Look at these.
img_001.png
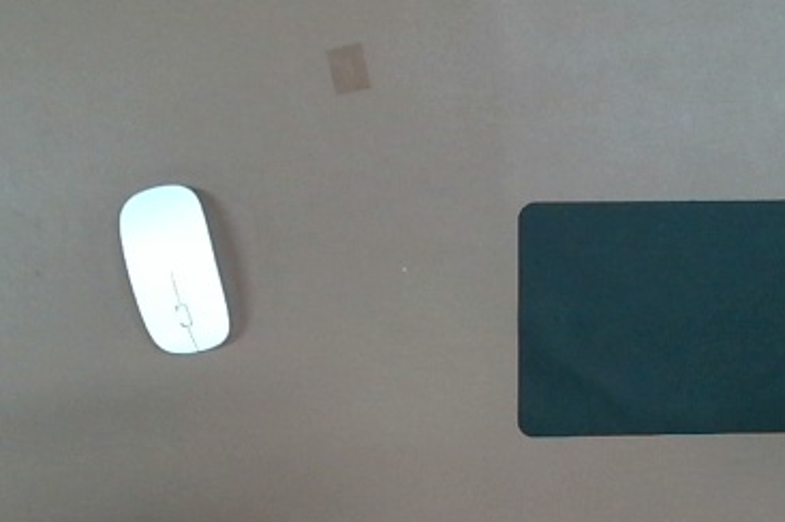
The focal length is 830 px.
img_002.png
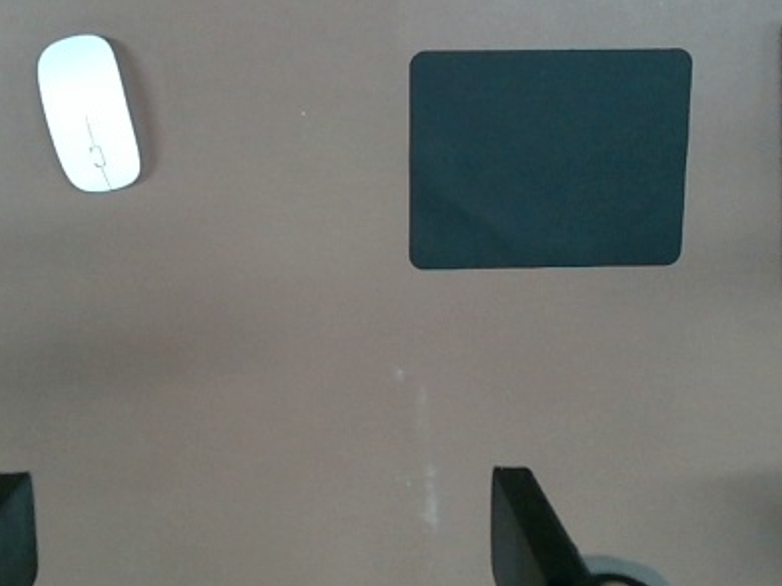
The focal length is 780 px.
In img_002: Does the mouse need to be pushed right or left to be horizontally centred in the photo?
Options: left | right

right

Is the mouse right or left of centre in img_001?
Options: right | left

left

